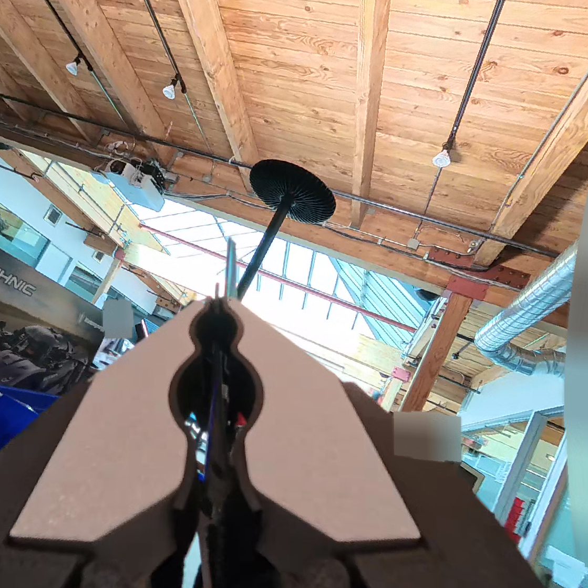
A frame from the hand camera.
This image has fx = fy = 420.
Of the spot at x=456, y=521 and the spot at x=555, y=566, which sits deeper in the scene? The spot at x=555, y=566.
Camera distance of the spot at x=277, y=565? About 0.07 m.
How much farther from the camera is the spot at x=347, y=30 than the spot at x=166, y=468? About 3.06 m.
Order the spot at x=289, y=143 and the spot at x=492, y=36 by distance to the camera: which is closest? The spot at x=492, y=36.
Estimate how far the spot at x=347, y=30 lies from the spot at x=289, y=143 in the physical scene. About 1.40 m.
